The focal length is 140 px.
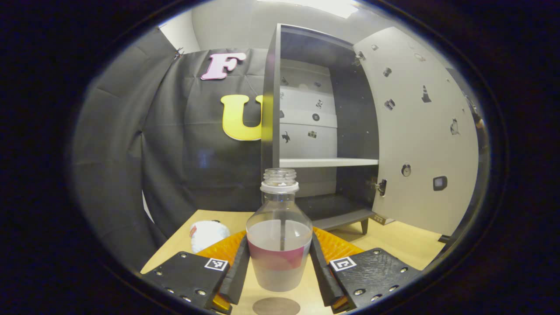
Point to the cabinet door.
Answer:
[420, 131]

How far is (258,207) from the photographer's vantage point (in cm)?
78.5

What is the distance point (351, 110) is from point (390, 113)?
0.766 ft

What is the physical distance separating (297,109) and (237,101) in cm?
37.2

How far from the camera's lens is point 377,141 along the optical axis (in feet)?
1.31

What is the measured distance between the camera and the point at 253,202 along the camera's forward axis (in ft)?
2.55

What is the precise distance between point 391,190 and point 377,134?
222 mm

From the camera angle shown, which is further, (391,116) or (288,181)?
(391,116)

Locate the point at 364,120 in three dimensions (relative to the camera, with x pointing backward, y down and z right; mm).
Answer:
(-463, -180, 340)

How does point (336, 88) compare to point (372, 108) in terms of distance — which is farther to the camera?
point (336, 88)

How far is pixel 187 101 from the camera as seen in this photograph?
0.67 metres

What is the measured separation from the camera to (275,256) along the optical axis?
0.09 meters

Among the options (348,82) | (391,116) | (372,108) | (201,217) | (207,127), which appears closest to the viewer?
(391,116)

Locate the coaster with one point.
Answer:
(277, 306)

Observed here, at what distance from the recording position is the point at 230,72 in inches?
29.23

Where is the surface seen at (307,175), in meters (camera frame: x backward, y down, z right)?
(-0.622, 0.079, 0.129)

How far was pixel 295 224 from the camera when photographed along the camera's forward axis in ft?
0.34

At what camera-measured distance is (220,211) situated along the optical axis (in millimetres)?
716

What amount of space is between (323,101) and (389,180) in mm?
541

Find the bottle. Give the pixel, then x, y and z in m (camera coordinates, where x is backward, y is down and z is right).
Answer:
(279, 236), at (-0.096, 0.069, 0.000)
